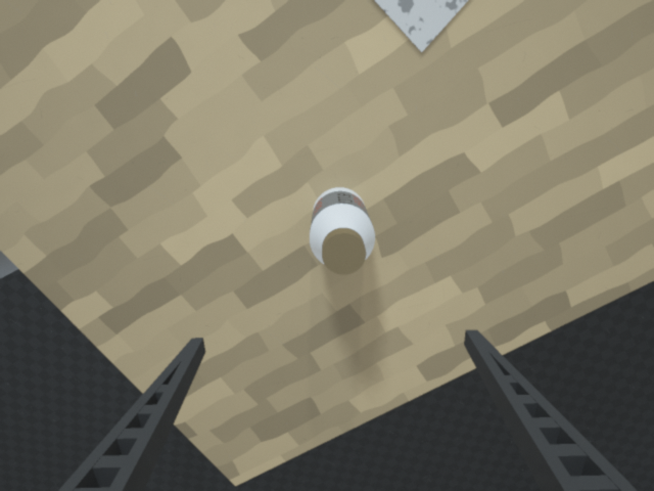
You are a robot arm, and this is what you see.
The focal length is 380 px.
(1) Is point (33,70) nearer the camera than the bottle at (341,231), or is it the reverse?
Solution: The bottle at (341,231).
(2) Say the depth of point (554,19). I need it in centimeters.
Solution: ~30.0 centimeters.
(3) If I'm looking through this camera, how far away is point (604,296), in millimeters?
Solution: ~383 millimeters.
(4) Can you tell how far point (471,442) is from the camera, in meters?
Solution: ~1.267 meters.
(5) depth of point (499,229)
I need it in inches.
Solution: ~14.2 inches.
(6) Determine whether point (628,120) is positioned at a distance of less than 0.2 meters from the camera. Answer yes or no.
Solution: No.
